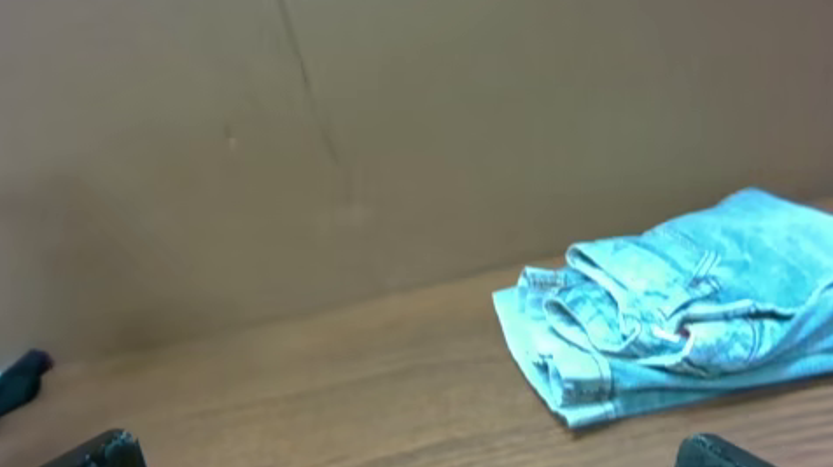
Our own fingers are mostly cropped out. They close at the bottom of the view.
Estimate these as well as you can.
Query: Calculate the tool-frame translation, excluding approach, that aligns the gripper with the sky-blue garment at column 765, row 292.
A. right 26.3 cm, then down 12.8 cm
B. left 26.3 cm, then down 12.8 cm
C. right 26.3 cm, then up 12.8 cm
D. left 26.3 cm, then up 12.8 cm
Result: A
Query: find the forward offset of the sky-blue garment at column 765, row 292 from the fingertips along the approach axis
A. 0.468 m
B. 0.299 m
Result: B
